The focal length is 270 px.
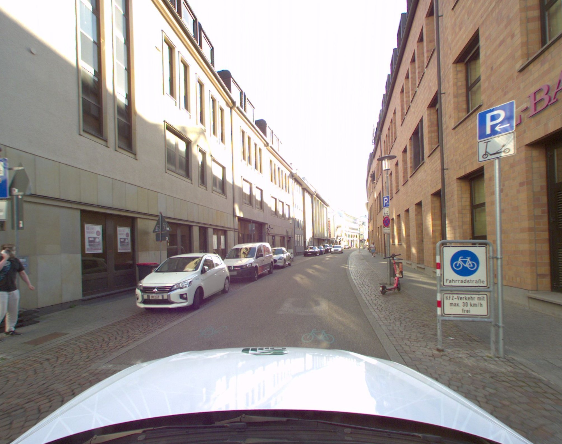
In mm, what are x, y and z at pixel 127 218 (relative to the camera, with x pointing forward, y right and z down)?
(9476, -5608, -114)

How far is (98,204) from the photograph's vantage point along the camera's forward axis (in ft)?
26.4

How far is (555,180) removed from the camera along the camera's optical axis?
21.1 ft

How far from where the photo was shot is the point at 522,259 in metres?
6.55

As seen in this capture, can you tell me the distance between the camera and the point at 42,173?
6.48 metres

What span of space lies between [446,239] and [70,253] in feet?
39.4

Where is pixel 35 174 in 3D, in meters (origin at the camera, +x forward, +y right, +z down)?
(6.25, -5.97, -1.13)

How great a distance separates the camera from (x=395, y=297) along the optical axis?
26.4 ft

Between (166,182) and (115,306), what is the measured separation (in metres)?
6.16

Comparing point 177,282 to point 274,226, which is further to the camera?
point 274,226

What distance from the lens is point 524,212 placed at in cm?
650

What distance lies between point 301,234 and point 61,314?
38323 millimetres

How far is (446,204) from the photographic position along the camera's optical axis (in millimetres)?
10559

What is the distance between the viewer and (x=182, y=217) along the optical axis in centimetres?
1291

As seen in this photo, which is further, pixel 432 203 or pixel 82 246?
pixel 432 203

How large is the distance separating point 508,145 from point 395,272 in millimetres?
5653

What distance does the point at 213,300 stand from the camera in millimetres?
8110

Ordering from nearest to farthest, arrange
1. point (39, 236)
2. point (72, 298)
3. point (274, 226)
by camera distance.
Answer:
point (39, 236)
point (72, 298)
point (274, 226)

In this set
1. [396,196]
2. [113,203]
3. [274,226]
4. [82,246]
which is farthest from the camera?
[274,226]

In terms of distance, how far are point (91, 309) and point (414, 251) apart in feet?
50.9

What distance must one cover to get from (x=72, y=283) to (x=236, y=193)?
14.3m

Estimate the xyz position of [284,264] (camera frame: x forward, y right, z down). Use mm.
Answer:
(18823, 156, 2923)

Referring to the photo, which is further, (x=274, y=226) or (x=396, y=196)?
(x=274, y=226)
